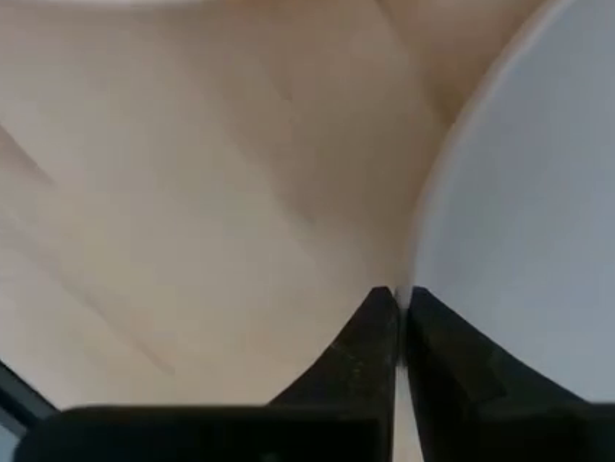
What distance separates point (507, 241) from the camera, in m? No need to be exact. Around 0.12 meters.
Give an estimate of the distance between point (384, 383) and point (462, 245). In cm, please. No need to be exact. ~6 centimeters
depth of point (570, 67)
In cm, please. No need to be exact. 10 centimeters from the camera.
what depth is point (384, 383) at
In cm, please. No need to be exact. Estimated at 6 centimeters.
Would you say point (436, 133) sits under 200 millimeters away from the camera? yes
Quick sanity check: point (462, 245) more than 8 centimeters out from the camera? yes
